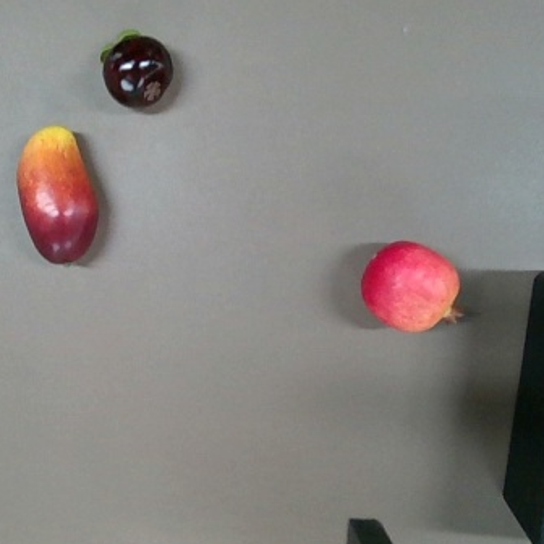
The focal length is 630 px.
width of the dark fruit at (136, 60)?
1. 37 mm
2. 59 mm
2. 59 mm
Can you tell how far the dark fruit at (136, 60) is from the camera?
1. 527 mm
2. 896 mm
1. 527 mm
